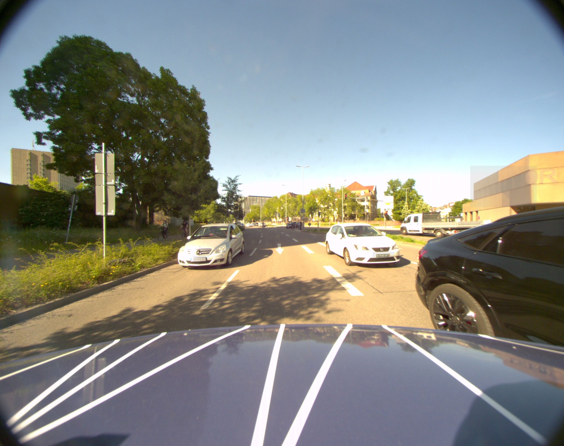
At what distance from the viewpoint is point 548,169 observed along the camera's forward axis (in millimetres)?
18440

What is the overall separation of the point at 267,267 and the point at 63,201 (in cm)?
2597

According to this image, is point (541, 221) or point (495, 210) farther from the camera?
point (495, 210)

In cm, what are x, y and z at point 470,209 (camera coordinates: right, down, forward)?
(3245, -271, 3435)

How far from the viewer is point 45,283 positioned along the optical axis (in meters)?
4.41

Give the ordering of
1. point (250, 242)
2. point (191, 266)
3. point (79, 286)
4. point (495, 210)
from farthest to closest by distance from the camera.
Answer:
point (495, 210) > point (250, 242) > point (191, 266) > point (79, 286)

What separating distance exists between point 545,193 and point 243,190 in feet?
97.3

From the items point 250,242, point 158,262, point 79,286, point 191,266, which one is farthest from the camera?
point 250,242

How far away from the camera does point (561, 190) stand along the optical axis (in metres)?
18.1

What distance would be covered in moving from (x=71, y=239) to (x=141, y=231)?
30.0 ft

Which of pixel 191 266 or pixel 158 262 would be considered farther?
pixel 158 262

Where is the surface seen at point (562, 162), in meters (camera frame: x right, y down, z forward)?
(25.45, -5.70, 18.02)

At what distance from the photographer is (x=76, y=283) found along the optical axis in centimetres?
464

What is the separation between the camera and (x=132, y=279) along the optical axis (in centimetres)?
605

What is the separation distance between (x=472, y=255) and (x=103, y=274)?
794cm

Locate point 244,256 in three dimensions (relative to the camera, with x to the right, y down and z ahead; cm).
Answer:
(-202, 160, 1026)

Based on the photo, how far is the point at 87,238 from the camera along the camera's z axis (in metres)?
12.6

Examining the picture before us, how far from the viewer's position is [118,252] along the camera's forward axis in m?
7.41

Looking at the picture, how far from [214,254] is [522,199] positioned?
97.1 ft

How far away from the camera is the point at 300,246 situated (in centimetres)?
1366

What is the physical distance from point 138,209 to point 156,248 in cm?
2268

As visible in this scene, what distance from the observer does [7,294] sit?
12.3ft
